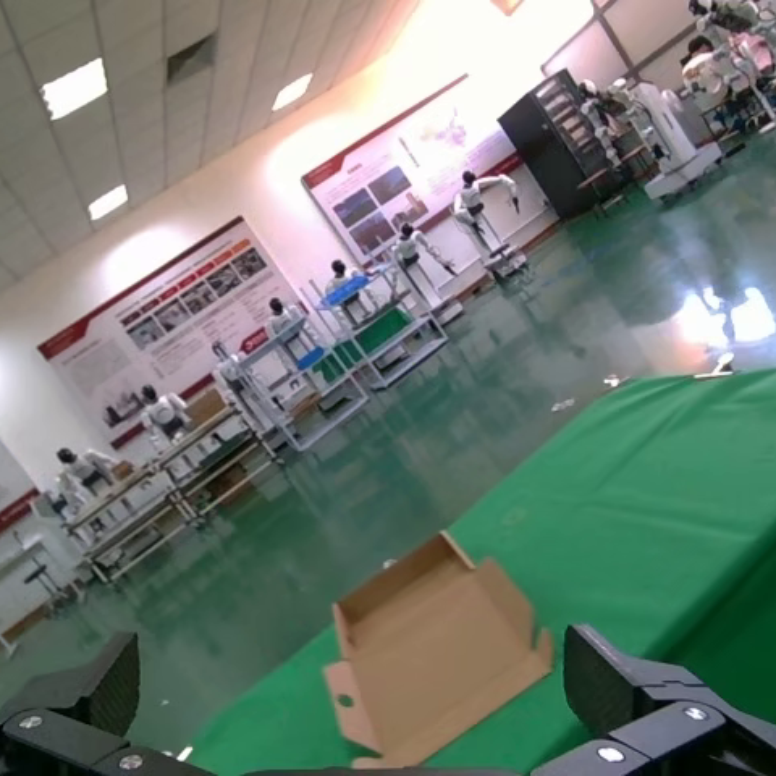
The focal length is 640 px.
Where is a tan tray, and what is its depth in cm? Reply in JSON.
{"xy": [440, 663], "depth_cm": 85.8}
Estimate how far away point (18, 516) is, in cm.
771.7
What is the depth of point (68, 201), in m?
6.95
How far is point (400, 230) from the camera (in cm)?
843.0
